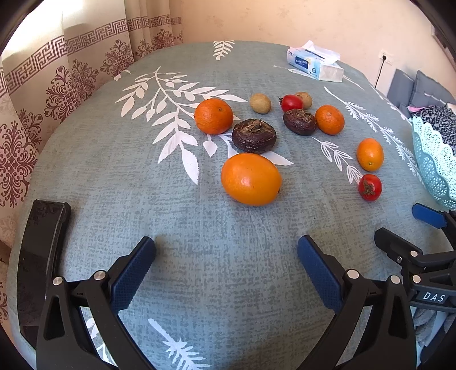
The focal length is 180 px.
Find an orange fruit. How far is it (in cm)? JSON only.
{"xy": [250, 179], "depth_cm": 11.2}
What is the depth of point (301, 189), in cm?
13.8
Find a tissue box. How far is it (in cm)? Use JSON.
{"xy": [306, 61], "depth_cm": 29.0}
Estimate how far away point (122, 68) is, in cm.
37.9
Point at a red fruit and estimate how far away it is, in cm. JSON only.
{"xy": [369, 186], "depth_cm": 12.1}
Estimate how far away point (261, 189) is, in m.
0.112
